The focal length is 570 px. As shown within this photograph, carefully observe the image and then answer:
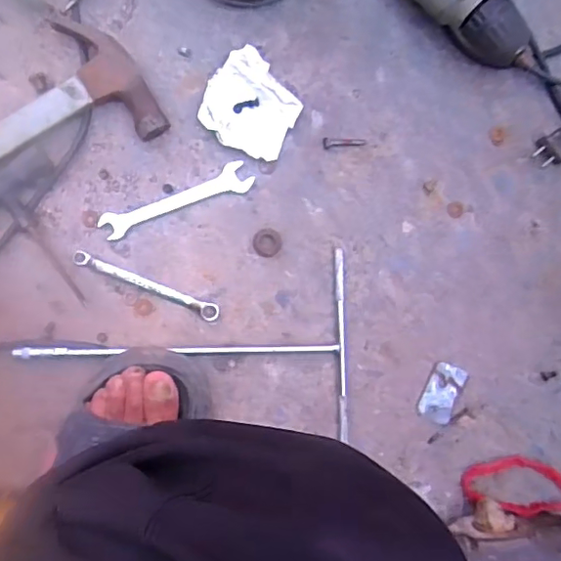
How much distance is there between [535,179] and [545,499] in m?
0.300

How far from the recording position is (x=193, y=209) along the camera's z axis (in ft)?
1.712

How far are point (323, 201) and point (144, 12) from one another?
237 mm

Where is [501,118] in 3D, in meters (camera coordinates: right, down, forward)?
(0.206, -0.150, 0.529)

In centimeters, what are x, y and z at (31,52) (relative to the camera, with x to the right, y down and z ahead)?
(-22.3, -20.4, 51.0)

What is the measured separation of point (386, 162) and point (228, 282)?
7.23 inches

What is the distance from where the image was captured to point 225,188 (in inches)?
20.43

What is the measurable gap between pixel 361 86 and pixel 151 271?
0.843 feet

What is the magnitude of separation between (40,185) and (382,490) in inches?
17.09

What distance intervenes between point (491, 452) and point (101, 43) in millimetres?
507

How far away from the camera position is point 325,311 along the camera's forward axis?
1.730 feet

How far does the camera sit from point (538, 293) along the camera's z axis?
1.745 feet

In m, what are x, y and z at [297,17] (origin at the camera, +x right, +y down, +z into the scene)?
(0.015, -0.239, 0.516)

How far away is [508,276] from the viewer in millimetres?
531

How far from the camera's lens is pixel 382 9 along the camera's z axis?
52.6 centimetres

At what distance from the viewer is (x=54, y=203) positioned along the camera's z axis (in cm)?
51.0

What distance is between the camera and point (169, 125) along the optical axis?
51.5cm

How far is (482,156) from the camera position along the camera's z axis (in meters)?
0.532
